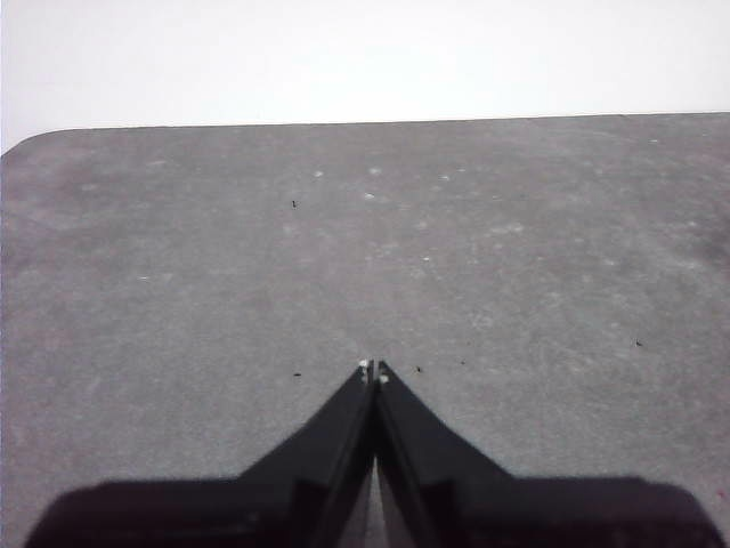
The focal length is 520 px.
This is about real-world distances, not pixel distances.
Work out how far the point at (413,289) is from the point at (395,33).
18.1 inches.

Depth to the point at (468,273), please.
16.1 inches.

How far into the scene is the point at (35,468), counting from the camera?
9.9 inches.

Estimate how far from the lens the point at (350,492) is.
3.8 inches.

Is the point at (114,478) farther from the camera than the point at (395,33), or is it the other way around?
The point at (395,33).

